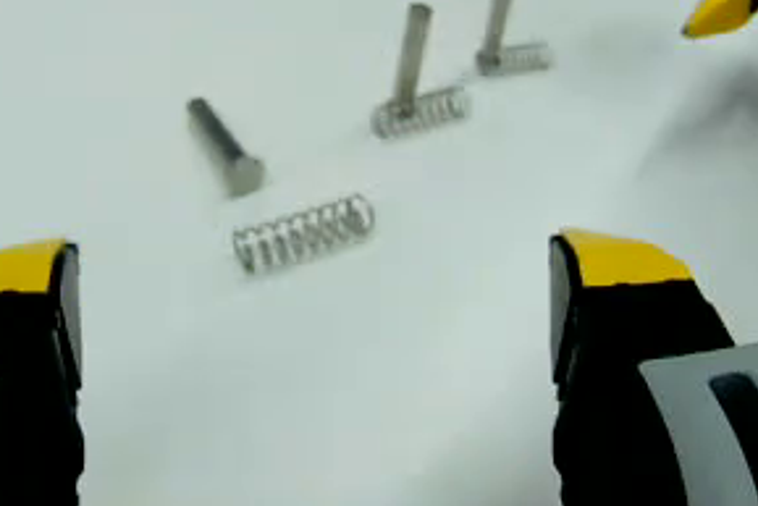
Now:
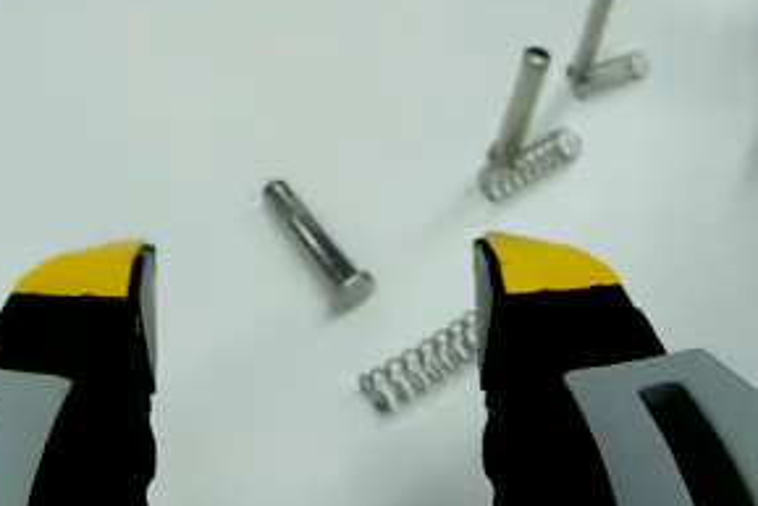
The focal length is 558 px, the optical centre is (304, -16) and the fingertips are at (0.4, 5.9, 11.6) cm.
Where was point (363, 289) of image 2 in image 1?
[254, 177]
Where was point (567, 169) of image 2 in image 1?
[461, 122]
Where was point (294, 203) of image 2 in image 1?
[209, 109]
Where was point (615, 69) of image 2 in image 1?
[521, 56]
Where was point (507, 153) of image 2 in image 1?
[400, 102]
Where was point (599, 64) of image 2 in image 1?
[505, 49]
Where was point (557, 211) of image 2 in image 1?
[447, 153]
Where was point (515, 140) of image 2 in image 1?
[407, 91]
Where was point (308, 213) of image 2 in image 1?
[219, 117]
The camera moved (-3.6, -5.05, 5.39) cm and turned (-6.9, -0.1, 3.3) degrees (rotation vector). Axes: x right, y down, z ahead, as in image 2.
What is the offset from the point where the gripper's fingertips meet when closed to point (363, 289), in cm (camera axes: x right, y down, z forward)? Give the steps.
In image 1: (254, 177)
Lens distortion: too large to triangulate
Depth: about 16.6 cm
Right of the camera: about 2.0 cm
Down from the camera: about 10.2 cm
From the fingertips = (right, down, depth) - fingertips = (2.0, 10.2, 16.6) - (0.4, 5.9, 11.6) = (1.6, 4.3, 5.0) cm
Would the fingertips close on that exact spot? no
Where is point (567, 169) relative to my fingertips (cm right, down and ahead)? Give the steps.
In image 1: (461, 122)
Lens distortion: too large to triangulate
Depth: about 22.1 cm
Right of the camera: about 11.8 cm
Down from the camera: about 8.3 cm
From the fingertips = (right, down, depth) - fingertips = (11.8, 8.3, 22.1) - (0.4, 5.9, 11.6) = (11.4, 2.4, 10.5) cm
Would the fingertips close on that exact spot? no
